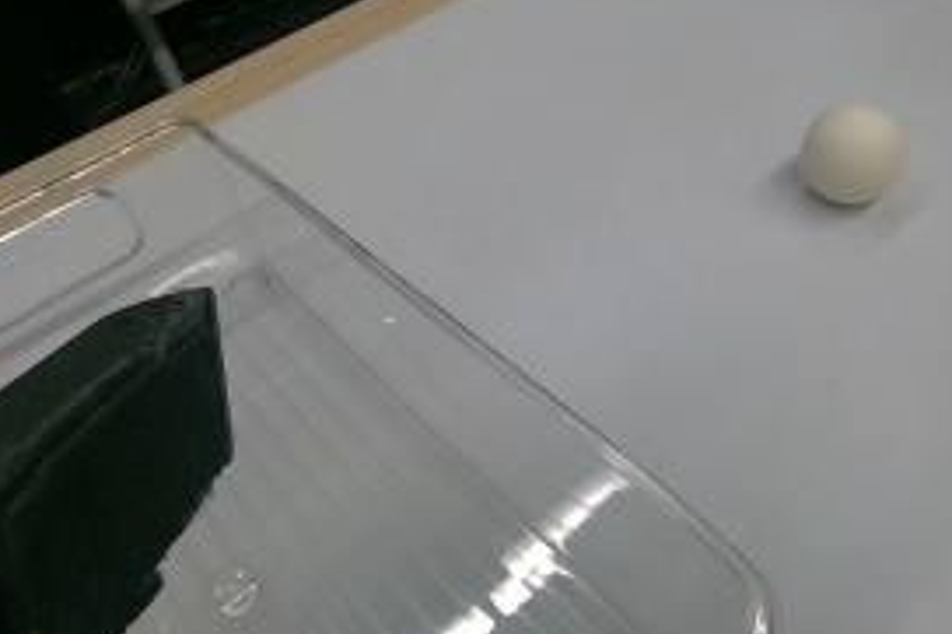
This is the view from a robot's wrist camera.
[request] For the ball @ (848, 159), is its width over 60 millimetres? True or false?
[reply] False
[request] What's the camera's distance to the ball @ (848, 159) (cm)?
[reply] The camera is 29 centimetres from the ball @ (848, 159).
